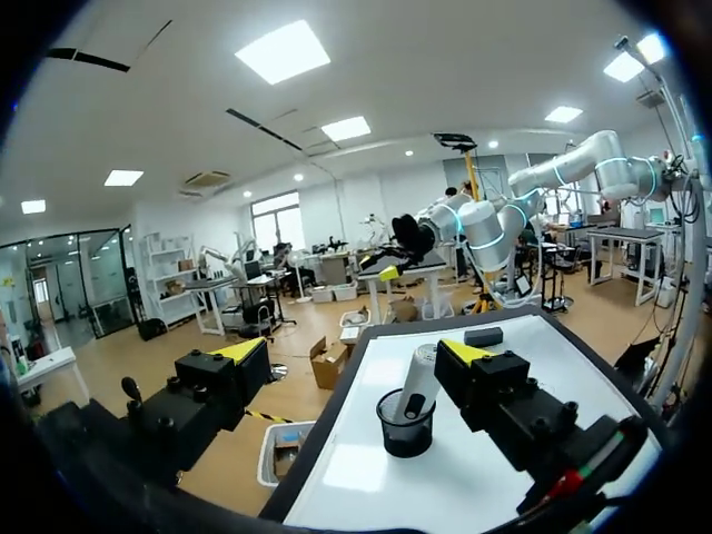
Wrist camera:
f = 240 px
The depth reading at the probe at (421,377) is 25cm.
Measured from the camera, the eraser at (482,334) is 54cm away.
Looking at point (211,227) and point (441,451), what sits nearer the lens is point (441,451).
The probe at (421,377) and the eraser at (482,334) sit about 40cm from each other.
